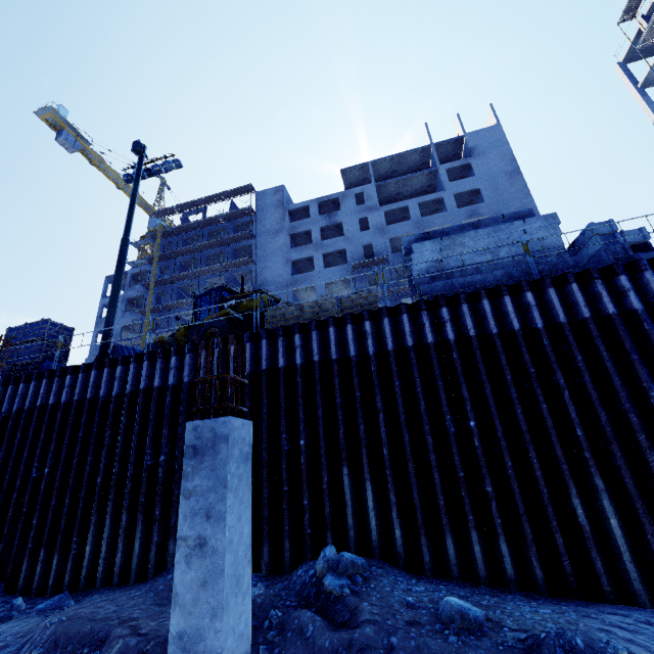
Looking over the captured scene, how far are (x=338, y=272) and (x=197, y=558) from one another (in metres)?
35.5

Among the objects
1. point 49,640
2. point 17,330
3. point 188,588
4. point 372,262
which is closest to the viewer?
point 188,588

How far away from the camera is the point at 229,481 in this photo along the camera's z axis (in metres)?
3.78

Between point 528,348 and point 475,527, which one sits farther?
point 528,348

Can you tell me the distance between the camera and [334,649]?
14.1ft

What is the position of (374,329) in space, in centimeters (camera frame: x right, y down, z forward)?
(128, 7, 880)

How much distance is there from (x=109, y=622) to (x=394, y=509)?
5637 millimetres

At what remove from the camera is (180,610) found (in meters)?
3.38

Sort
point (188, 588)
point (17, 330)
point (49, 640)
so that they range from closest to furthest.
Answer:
1. point (188, 588)
2. point (49, 640)
3. point (17, 330)

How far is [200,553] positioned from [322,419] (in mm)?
4813

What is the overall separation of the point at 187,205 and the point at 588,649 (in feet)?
176

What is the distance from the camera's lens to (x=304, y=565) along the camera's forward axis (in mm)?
6531

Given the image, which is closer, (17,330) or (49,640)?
(49,640)

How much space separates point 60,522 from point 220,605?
901cm

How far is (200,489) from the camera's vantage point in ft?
12.4

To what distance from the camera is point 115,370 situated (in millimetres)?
10586

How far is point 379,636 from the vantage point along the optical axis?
4301 mm

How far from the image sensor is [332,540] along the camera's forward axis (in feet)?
23.6

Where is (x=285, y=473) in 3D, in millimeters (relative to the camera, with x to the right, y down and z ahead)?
(-1003, 3554, 7926)

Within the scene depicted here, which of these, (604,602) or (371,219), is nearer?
(604,602)

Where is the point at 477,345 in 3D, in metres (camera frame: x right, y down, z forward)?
(3.63, 0.46, 7.87)

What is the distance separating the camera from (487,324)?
8.02m

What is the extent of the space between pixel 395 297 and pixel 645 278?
25478 mm
